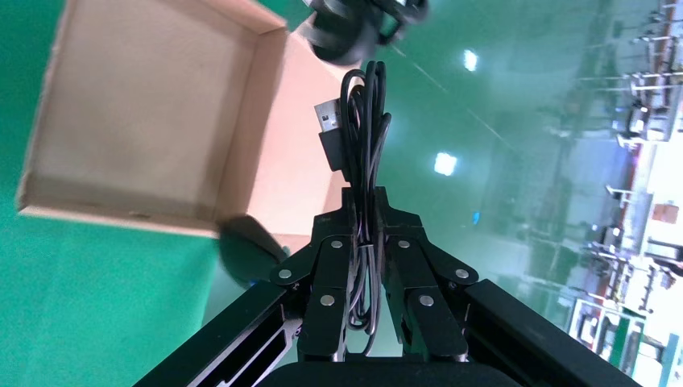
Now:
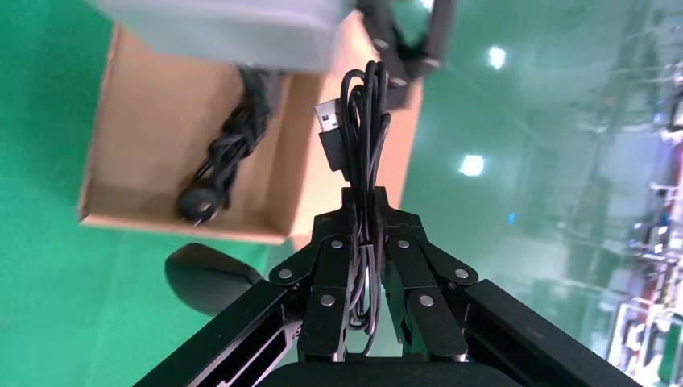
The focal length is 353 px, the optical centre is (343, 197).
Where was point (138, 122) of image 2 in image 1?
[85, 113]
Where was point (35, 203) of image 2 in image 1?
out of view
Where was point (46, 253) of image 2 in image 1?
out of view
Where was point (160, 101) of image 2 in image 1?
[110, 92]
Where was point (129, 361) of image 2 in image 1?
[72, 358]
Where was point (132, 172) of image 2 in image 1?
[78, 164]
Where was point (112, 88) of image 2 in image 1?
[56, 77]
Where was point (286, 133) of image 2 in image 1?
[244, 129]
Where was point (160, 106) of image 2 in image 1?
[110, 97]
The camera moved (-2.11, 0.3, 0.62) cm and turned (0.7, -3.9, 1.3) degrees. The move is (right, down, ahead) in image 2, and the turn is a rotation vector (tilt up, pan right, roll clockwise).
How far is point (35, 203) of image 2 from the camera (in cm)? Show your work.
In image 1: out of view, so can't triangulate
Depth by eye ≈ 27.0 cm
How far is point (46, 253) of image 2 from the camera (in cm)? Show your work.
In image 1: out of view, so can't triangulate
Depth by eye ≈ 27.8 cm
